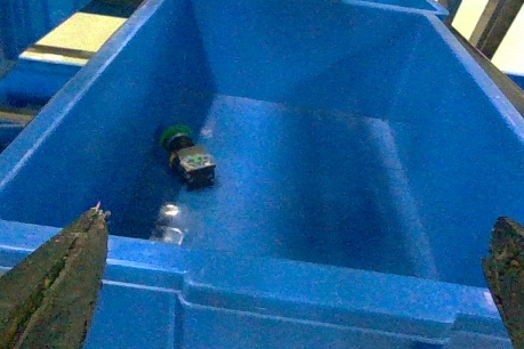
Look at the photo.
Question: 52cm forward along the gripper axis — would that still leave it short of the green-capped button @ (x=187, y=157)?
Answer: no

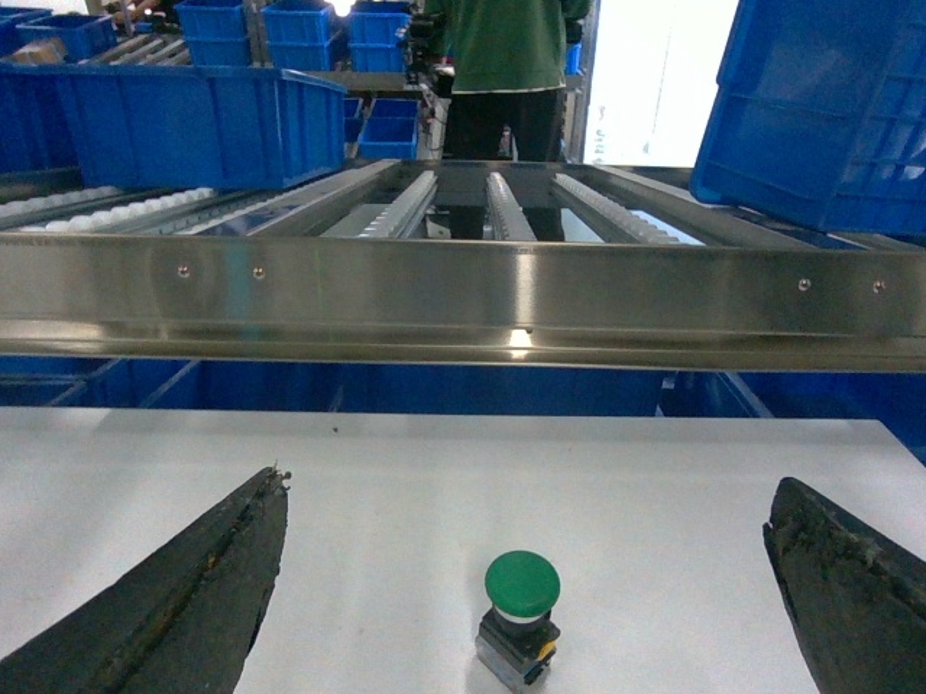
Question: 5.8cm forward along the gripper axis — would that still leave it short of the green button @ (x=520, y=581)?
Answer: yes

